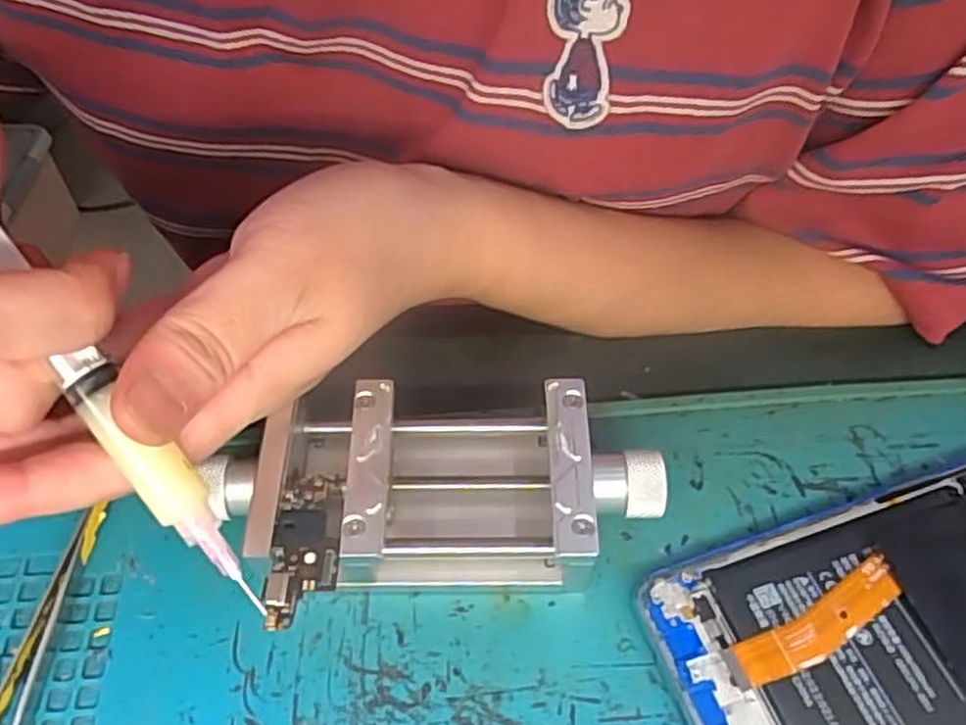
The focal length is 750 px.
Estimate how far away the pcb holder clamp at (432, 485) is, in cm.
22.9
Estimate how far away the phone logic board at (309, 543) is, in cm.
20.4
